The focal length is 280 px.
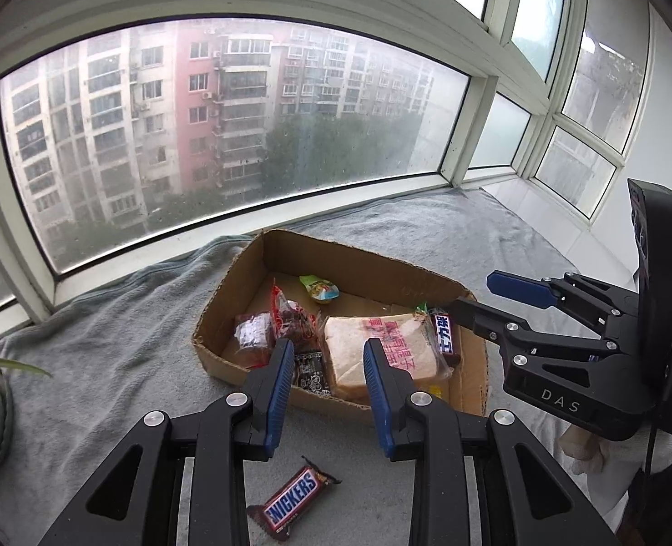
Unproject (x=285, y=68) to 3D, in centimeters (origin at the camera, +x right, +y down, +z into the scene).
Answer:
(-6.2, -26.2, 28.4)

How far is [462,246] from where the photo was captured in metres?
0.47

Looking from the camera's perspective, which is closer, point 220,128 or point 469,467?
point 469,467

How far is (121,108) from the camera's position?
192 mm

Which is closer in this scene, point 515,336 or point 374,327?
point 515,336

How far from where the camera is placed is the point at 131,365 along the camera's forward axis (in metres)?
0.21

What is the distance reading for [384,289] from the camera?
0.33 meters

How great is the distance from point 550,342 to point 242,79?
0.38 meters

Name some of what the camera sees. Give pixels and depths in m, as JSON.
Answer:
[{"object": "wrapped bread slice", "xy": [398, 340], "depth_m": 0.250}, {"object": "red packet", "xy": [289, 317], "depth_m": 0.234}, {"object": "jelly cup", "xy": [320, 288], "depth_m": 0.303}, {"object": "shallow cardboard box", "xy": [357, 263], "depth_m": 0.318}]

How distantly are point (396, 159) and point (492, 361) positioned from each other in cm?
42.8

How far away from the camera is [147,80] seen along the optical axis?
0.19 m

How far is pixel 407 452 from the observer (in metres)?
0.06

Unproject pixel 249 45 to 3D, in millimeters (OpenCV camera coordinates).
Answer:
(-98, -266, 235)

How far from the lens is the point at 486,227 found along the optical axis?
0.56 meters

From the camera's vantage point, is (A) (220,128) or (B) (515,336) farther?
(A) (220,128)

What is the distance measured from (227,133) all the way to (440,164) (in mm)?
553

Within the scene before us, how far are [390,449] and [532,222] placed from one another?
0.85 m

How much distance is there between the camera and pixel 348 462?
20.1 centimetres
